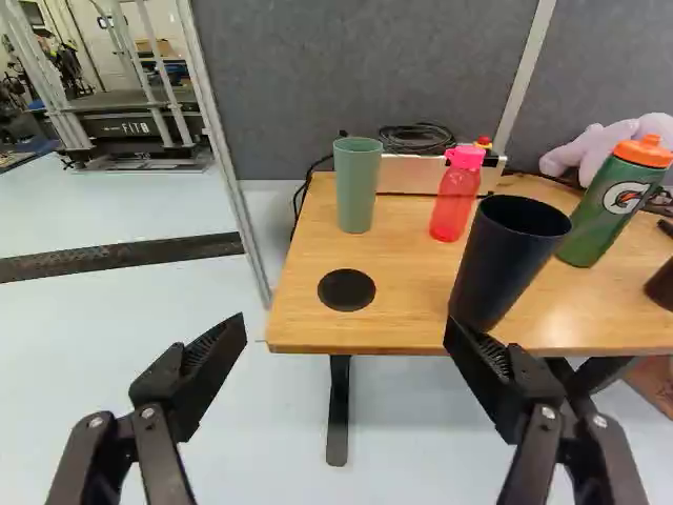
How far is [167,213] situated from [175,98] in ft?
3.255

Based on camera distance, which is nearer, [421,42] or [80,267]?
[421,42]

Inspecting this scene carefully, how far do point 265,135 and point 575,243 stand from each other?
2.600ft

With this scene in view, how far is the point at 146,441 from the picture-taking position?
0.092 metres

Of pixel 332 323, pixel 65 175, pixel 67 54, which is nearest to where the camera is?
pixel 332 323

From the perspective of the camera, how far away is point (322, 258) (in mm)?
457

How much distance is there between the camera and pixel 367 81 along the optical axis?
25.97 inches

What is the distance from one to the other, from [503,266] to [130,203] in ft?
8.725

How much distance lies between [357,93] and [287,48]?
19.9 cm

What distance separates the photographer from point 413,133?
71.1cm

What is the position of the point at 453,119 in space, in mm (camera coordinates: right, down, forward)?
(310, -414, 717)

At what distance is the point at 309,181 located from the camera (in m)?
0.716

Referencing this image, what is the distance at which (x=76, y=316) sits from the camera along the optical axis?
119.8 cm

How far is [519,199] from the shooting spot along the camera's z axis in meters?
0.290

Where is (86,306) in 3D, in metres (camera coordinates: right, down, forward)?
(-1.308, 0.219, 1.241)

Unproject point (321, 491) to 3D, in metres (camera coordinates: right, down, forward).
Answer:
(-0.073, 0.680, 0.737)

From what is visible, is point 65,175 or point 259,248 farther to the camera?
point 65,175

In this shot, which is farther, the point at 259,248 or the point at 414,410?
the point at 259,248

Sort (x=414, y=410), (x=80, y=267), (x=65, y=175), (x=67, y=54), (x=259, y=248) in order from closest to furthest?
(x=414, y=410)
(x=259, y=248)
(x=80, y=267)
(x=65, y=175)
(x=67, y=54)

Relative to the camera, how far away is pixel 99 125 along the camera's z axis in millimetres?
2313

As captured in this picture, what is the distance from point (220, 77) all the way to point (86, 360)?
4.058 ft

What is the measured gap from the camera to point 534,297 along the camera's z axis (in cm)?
39.1

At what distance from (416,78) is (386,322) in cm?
65.8
